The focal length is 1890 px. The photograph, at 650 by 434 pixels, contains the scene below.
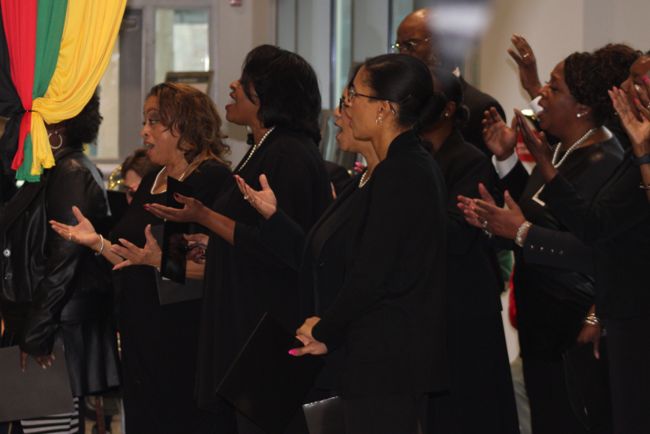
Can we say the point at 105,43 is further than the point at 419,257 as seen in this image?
Yes

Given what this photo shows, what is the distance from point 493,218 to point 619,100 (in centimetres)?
69

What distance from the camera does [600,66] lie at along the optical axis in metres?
6.30

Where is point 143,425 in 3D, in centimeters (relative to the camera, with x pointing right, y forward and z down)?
(-60, 627, 69)

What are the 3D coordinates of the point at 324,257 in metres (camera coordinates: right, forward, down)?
(0.00, 5.04, 0.11)

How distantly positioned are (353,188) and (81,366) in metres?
2.01

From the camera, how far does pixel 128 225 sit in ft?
21.0

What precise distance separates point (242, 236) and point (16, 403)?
1495 mm

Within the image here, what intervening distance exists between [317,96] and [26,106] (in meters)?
0.94

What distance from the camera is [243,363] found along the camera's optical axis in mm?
5113

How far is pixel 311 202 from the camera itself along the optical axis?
575 centimetres

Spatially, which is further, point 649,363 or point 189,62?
point 189,62

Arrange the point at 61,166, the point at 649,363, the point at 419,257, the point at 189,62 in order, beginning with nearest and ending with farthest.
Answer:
the point at 419,257, the point at 649,363, the point at 61,166, the point at 189,62

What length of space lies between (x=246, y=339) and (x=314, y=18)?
11.5 meters

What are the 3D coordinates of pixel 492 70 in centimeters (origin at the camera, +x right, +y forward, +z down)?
(118, 1326, -103)

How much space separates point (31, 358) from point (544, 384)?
1.80 metres

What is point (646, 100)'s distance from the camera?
5.14 m

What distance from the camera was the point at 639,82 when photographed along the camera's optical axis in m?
5.65

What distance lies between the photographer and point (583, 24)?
12659 millimetres

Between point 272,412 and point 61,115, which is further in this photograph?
point 61,115

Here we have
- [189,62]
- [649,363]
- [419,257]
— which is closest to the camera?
[419,257]

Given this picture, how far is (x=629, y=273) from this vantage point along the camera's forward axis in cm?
556

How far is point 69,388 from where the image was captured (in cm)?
665
